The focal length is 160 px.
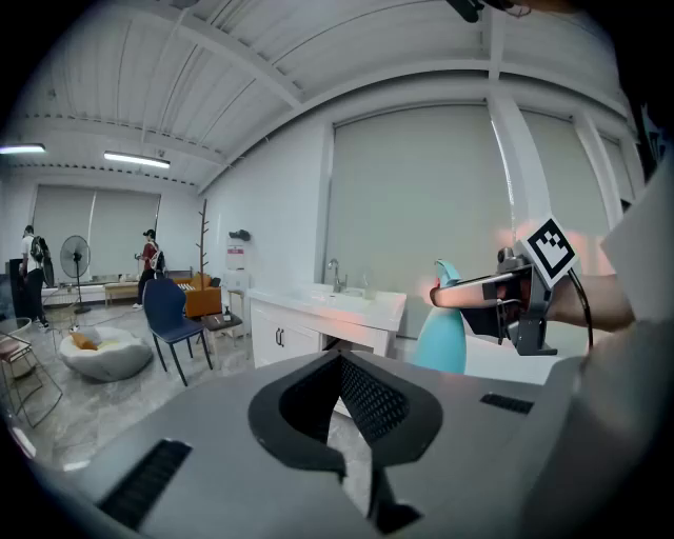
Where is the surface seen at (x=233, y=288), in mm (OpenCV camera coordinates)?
(-1279, 242, 1745)

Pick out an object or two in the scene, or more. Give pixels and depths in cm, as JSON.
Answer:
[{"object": "spray bottle", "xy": [443, 339], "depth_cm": 17.2}]

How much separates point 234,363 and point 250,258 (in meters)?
1.28

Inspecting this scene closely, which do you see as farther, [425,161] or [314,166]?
[314,166]

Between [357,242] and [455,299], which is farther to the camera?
[357,242]

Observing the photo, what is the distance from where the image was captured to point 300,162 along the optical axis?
1.48 m

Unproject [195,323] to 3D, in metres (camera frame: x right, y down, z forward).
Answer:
(-1.299, 0.499, 1.126)

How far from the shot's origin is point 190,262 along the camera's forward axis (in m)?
3.40

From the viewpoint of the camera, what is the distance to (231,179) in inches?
94.72

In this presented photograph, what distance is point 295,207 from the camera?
1.51m

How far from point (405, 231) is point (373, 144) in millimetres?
909

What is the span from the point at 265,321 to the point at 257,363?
0.47 m

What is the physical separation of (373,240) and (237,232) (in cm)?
163.7

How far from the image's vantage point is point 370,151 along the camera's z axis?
4.190 ft

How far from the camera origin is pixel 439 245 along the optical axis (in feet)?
3.44

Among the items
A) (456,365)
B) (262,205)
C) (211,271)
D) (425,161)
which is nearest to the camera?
(456,365)

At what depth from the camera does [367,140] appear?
1287 mm

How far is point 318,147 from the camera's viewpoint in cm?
136.5
